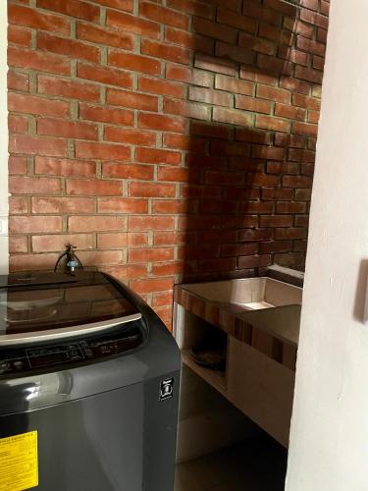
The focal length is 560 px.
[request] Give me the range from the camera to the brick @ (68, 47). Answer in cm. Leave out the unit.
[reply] 199.2
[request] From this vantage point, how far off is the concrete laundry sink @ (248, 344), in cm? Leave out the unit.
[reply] 194.1
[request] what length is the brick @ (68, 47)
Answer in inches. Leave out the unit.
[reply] 8.9
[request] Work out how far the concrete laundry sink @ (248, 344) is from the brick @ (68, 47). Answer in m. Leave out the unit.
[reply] 1.216
